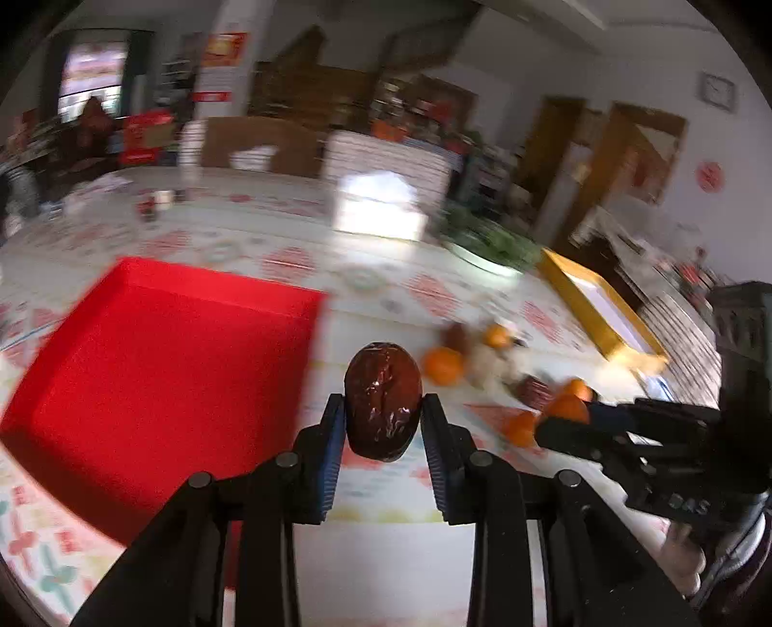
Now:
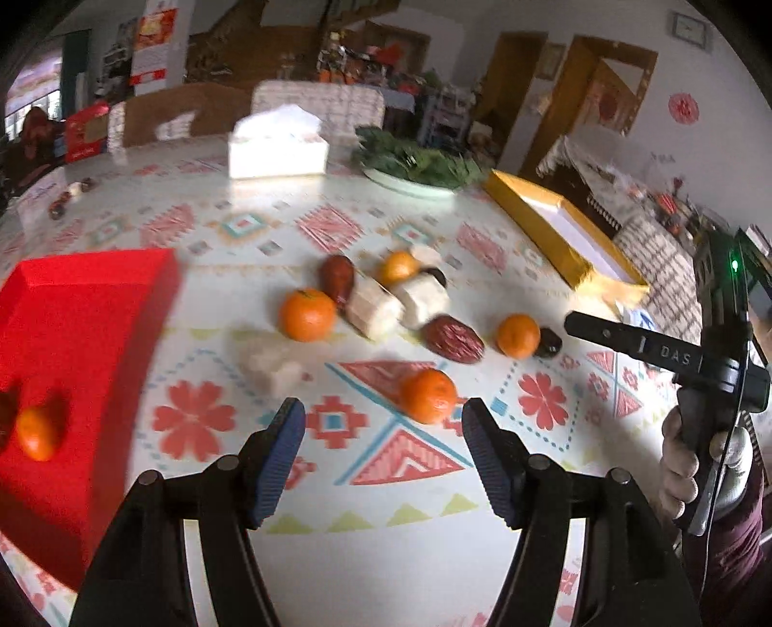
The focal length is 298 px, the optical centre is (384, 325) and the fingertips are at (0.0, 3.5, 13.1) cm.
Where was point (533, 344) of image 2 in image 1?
[580, 400]
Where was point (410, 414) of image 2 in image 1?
[513, 442]
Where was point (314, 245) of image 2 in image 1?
[425, 309]
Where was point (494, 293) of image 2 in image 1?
[553, 361]
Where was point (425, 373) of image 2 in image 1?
[522, 414]
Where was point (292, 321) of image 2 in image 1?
[433, 370]
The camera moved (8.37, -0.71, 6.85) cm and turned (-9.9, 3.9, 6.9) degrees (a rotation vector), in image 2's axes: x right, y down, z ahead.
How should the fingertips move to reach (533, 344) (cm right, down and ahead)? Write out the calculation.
Match in image 1: (580, 400)
Lens distortion: too large to triangulate
Depth by eye ≈ 20.7 cm
Right of the camera ≈ 11.4 cm
Down from the camera ≈ 1.4 cm
From the fingertips = (right, down, depth) - fingertips = (11.4, 1.4, 20.7) - (0.0, 3.5, 13.1) = (11.4, -2.1, 7.6) cm
Would closing now pinch that exact spot? no
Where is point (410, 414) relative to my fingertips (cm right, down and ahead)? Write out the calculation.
Match in image 1: (513, 442)
Lens distortion: too large to triangulate
Depth by eye ≈ 16.3 cm
Right of the camera ≈ 1.5 cm
Down from the camera ≈ 5.1 cm
From the fingertips = (right, down, depth) - fingertips = (1.5, 5.1, 16.3) - (0.0, 3.5, 13.1) = (1.5, 1.6, 3.2) cm
Would closing now pinch that exact spot? no
